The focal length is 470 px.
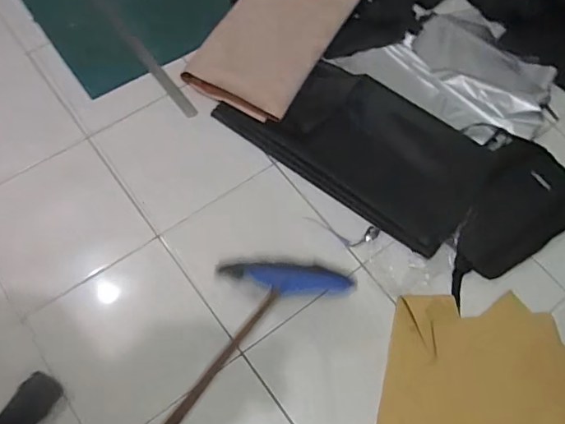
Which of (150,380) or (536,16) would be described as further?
(536,16)

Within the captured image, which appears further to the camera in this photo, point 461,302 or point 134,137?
point 134,137

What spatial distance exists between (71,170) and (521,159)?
1314 mm

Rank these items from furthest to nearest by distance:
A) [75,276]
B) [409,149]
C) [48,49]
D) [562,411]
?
[48,49] > [409,149] > [75,276] > [562,411]

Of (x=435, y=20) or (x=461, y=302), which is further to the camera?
(x=435, y=20)

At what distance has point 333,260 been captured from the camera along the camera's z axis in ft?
4.093

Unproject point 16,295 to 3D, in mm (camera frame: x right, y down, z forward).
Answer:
(-690, 218, 1188)

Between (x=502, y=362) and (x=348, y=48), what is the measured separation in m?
1.066

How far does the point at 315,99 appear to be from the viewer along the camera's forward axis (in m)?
1.428

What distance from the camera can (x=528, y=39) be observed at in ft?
5.321

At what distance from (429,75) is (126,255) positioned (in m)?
1.048

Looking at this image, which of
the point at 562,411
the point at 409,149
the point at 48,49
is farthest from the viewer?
the point at 48,49

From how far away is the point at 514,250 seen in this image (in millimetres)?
1260

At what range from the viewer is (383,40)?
161.9 cm

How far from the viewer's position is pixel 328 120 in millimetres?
1409

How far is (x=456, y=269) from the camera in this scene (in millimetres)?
1231

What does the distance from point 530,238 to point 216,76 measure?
1.030 metres

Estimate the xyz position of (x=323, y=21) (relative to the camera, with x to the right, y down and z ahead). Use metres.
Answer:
(0.126, -0.579, 1.488)

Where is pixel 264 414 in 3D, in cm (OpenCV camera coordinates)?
(-4.4, 50.0, 110.7)

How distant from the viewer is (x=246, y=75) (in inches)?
58.09

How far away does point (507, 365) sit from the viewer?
1100 millimetres

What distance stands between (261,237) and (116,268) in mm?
398

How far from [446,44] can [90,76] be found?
1146 mm
